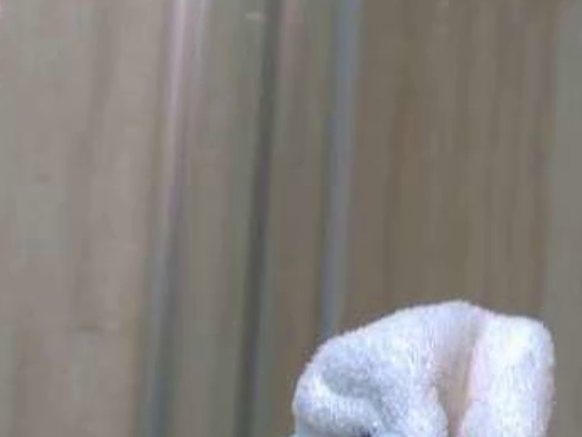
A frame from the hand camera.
Q: Which is closer to where the photo was taken from, the towel @ (410,404) or the spot at (161,424)?
A: the towel @ (410,404)
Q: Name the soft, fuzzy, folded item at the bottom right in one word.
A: Towel
Q: Guess how far the spot at (552,164) is from the lens.
A: 116.2 centimetres
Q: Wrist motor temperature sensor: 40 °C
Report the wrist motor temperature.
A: The wrist motor temperature is 40 °C.
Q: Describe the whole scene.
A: A soft, fuzzy white bundle of folded cloth sits at the bottom right of the view. Behind it is a light brown surface with a wood-like grain, crossed by several roughly vertical lines or grooves. The picture is somewhat blurry.
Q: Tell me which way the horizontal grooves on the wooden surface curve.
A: The grooves run roughly vertically, not horizontally.
